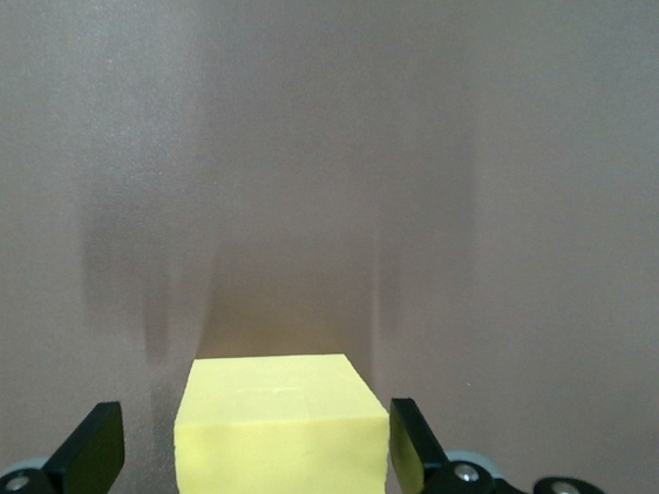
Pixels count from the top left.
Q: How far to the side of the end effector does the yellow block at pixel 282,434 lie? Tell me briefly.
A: I'd say 0.9 cm right.
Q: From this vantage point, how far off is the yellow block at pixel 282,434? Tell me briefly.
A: 12.9 cm, roughly.
